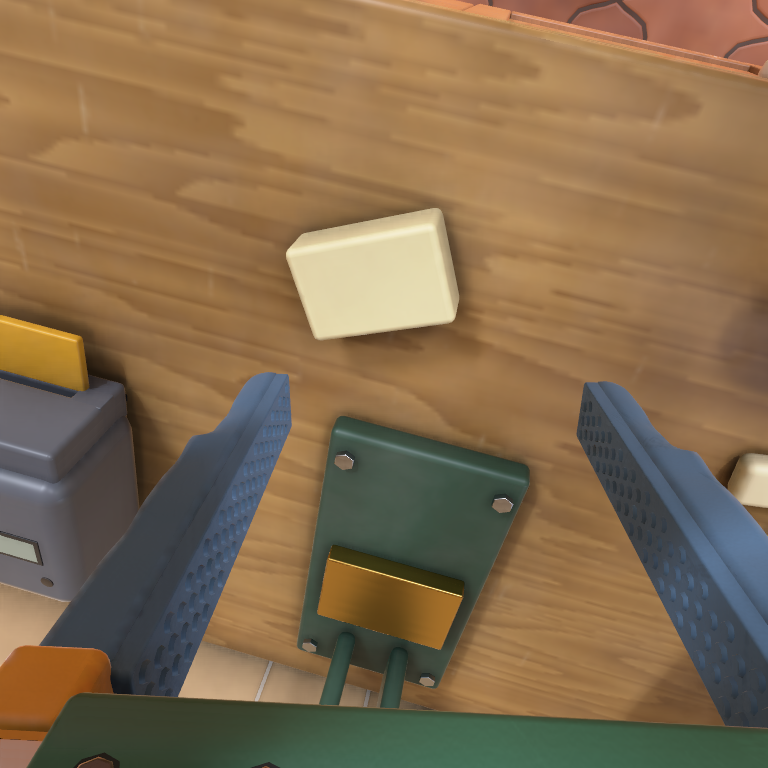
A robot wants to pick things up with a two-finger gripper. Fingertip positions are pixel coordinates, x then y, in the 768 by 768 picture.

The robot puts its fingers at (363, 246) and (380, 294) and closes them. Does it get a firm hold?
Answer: No

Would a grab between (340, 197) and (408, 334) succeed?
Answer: Yes

